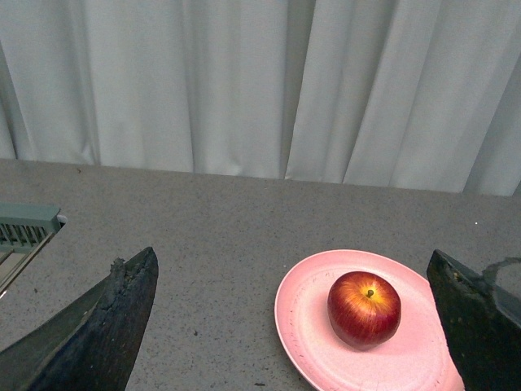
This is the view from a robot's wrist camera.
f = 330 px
Input: What is the distance that the fingertips are from the apple at 364,303 (meters)?
Output: 0.283
Input: Which direction along the image's vertical axis must the gripper shift to point at the plate at 413,362?
Output: down
Input: What lateral offset separates the plate at 413,362 from the gripper's fingertips (meters)?
Output: right 0.165
